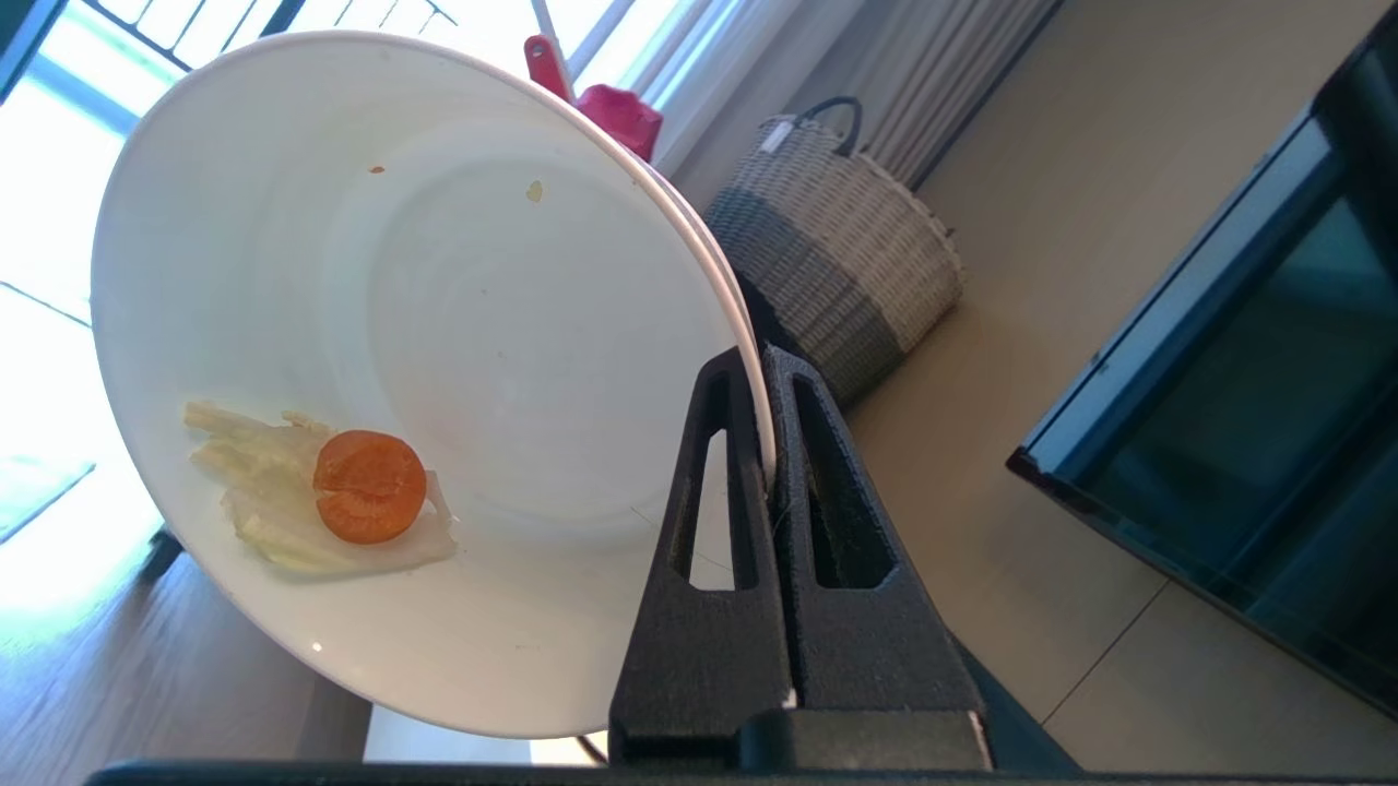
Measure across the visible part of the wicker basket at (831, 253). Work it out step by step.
True size ≈ 40.0 cm
Opposite edges: (755, 143), (903, 357)
Size in pixels = √((903 − 755)² + (357 − 143)²) = 260 px
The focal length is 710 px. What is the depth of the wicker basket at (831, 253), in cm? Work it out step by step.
Depth = focal length × true size / size in pixels = 710 × 40.0 / 260 = 109.2 cm
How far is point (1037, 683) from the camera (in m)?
0.706
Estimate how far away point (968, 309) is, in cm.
107.8
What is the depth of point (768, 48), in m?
1.308
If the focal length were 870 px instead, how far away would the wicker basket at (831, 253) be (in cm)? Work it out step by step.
Depth = focal length × true size / size in pixels = 870 × 40.0 / 260 = 133.8 cm
